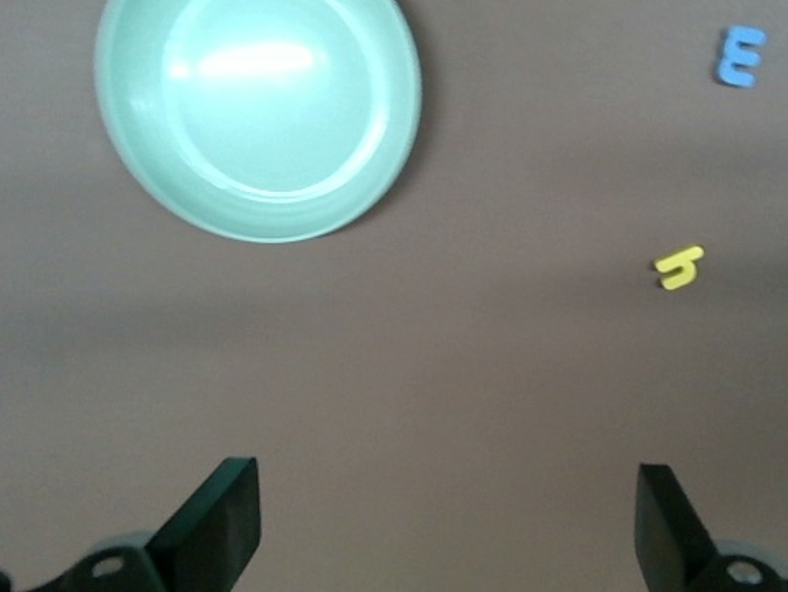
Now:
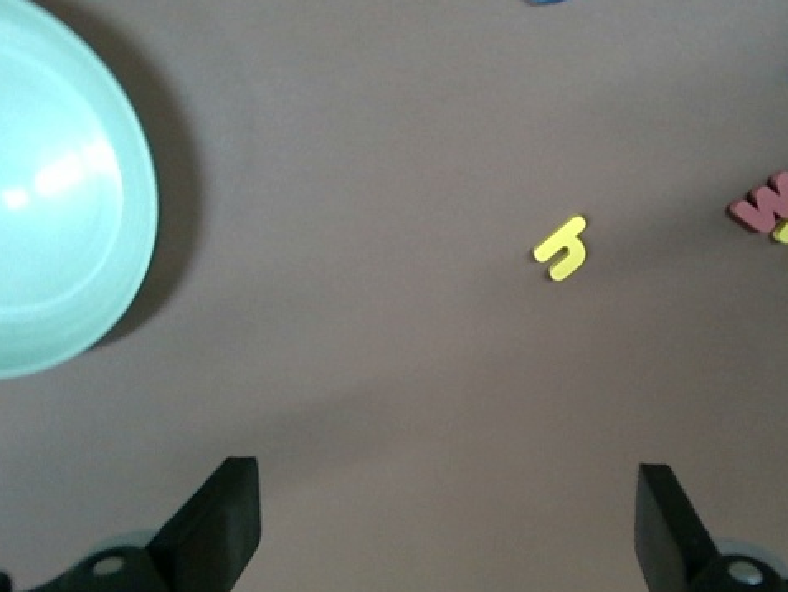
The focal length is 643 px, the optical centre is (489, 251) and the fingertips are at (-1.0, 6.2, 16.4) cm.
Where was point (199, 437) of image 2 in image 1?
[361, 328]
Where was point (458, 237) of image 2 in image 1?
[605, 235]
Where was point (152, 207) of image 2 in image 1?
[405, 142]
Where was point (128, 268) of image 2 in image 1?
[371, 183]
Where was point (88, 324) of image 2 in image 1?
[324, 216]
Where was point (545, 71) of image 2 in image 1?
[711, 134]
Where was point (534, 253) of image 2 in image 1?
[656, 263]
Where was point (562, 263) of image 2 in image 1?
[674, 278]
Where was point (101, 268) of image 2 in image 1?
[347, 176]
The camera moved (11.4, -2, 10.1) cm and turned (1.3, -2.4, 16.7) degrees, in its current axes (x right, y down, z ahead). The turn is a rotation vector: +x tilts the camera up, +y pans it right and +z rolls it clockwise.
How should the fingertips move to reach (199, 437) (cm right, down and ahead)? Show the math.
In image 1: (361, 328)
Lens distortion: small
Without the rotation = (361, 328) rotated by (-1.3, 2.4, -16.7) degrees = (417, 372)
Disparity in x = 417 - 199 = 218 px
Pixels from centre = 417 - 489 = -72 px
Depth = (focal length * move right - pixels from centre * move ahead) / disparity = (643 * 11.4 - (-72) * 10.1) / 218 = (7330.2 - (-727.2)) / 218 = 8057.4 / 218 = 37.0 cm
Right of the camera ~ -16.9 cm
Down from the camera ~ 10.8 cm
Offset = (right, down, depth) - fingertips = (-16.9, 10.8, 37.0) - (-1.0, 6.2, 16.4) = (-15.9, 4.6, 20.6) cm
Between the fingers? no
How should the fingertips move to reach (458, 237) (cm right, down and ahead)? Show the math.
In image 1: (605, 235)
Lens distortion: small
Without the rotation = (605, 235) rotated by (-1.3, 2.4, -16.7) degrees = (625, 213)
Disparity in x = 625 - 458 = 167 px
Pixels from centre = 625 - 489 = 136 px
Depth = (focal length * move right - pixels from centre * move ahead) / disparity = (643 * 11.4 - 136 * 10.1) / 167 = (7330.2 - 1373.6) / 167 = 5956.6 / 167 = 35.7 cm
Right of the camera = (x - centre x) * depth / focal length = (458 - 489) * 35.7 / 643 = -1.7 cm
Down from the camera = (y - centre y) * depth / focal length = (237 - 251) * 35.7 / 643 = -0.8 cm
Offset = (right, down, depth) - fingertips = (-1.7, -0.8, 35.7) - (-1.0, 6.2, 16.4) = (-0.7, -7.0, 19.3) cm
Between the fingers? no
